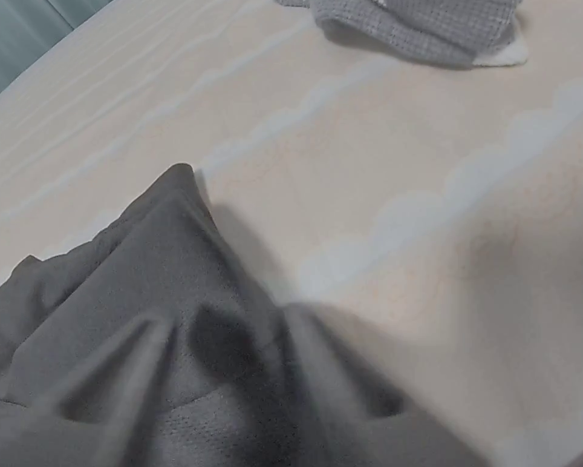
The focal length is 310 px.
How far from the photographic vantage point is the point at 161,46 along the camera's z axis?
26.5 centimetres

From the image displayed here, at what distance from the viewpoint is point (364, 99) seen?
0.443 feet

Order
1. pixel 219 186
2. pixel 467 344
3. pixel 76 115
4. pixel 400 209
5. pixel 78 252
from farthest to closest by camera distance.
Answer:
pixel 76 115, pixel 78 252, pixel 219 186, pixel 400 209, pixel 467 344

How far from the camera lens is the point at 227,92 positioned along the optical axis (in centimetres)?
17.7

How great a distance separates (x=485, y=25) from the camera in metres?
0.100

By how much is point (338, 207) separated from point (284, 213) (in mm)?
21

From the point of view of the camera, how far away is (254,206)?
131 mm

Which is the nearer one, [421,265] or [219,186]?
[421,265]

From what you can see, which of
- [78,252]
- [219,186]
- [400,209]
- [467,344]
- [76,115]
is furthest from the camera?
[76,115]

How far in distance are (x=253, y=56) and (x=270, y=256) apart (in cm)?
14.3

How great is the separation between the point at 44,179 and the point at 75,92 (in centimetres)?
17.5

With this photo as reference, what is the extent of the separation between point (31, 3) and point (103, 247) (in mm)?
1452

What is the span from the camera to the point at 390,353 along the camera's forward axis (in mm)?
92

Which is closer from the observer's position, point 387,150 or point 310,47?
point 387,150

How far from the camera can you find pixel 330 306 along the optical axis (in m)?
0.103

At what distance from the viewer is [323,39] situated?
166 mm

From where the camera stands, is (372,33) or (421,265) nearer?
(421,265)

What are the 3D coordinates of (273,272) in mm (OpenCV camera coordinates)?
(-6, 14, 116)

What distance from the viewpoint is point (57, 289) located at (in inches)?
6.14

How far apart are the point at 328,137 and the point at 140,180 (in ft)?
0.365

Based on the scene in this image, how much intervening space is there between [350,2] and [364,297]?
0.132 metres

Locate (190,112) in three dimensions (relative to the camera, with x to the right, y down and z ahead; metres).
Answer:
(-0.063, -0.075, 0.181)

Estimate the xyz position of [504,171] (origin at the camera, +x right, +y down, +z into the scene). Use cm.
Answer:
(7.4, -1.7, 10.0)
